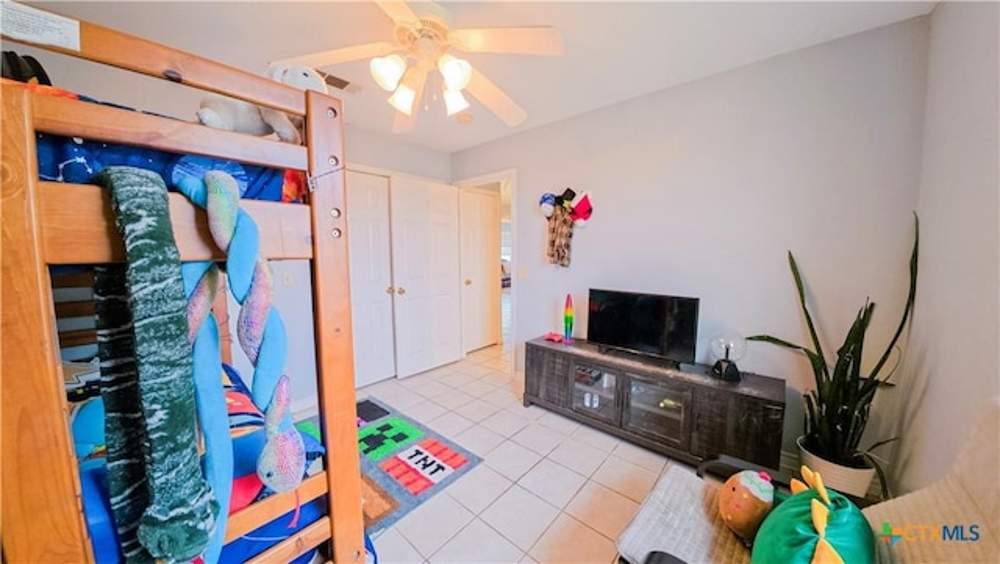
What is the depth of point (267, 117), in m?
0.763
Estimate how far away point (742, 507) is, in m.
1.151
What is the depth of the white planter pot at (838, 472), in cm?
162.8
